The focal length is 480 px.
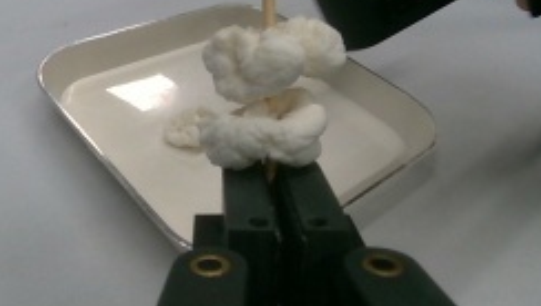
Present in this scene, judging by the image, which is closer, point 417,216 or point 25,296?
point 25,296

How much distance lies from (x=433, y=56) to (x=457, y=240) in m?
0.160

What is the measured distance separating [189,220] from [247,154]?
107 millimetres

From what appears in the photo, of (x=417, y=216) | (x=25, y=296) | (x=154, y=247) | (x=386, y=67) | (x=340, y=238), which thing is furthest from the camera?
(x=386, y=67)

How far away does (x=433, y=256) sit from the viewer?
0.201 meters

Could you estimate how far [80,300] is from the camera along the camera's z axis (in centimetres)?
15.3

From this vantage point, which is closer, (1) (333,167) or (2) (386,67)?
(1) (333,167)

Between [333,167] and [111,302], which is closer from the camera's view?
[111,302]

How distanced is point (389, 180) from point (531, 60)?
0.211 m

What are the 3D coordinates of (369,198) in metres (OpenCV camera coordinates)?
(0.043, 0.020, 0.219)

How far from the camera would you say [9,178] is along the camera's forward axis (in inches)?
7.26

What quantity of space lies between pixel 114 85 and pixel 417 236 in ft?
0.524

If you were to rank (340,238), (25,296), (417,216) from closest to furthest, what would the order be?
(340,238)
(25,296)
(417,216)

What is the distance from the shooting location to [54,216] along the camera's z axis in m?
0.176

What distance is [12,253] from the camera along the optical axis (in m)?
0.160

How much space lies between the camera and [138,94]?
238mm

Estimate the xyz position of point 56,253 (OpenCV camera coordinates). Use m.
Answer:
(-0.077, 0.036, 0.164)

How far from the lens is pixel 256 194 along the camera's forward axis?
0.083 metres

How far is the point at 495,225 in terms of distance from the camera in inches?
8.74

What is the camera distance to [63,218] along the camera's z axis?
176 millimetres

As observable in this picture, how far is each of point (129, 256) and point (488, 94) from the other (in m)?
0.240

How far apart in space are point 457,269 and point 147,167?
133mm

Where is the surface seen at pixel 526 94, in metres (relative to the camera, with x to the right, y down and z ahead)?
(0.156, -0.036, 0.316)
